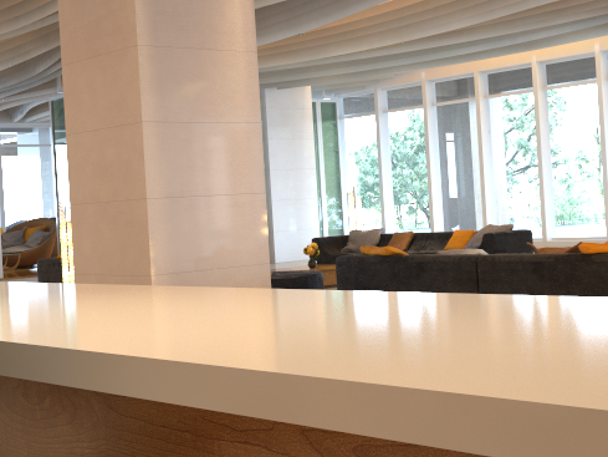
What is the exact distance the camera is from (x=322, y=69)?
20316 mm

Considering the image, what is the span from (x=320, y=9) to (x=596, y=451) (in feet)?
47.2

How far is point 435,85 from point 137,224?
14.1 meters

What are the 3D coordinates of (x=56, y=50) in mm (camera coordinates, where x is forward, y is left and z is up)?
(16233, 3648, 2624)

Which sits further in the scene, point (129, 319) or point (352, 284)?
point (352, 284)

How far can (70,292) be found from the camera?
1.03 metres

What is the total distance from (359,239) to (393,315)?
56.0ft

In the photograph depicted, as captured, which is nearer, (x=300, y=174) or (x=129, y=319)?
(x=129, y=319)

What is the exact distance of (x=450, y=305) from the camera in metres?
0.68

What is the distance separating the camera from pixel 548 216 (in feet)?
66.4

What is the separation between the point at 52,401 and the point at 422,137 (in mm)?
22190

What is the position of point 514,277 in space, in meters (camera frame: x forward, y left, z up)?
(9.44, -1.80, -0.41)

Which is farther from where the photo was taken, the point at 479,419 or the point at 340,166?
the point at 340,166

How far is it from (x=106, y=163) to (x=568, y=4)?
27.5 ft

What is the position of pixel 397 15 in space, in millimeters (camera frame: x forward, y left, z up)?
(15897, -1353, 3085)

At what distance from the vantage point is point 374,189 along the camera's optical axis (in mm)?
23780

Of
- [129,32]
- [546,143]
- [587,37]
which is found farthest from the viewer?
[546,143]

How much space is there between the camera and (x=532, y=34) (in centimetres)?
1726

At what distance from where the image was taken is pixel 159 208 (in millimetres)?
9047

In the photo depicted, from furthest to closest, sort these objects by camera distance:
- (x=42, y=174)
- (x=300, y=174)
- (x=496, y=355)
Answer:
(x=42, y=174)
(x=300, y=174)
(x=496, y=355)

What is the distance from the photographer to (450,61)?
19.7 meters

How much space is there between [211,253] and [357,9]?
18.1 ft

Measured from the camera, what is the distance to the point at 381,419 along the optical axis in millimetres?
407
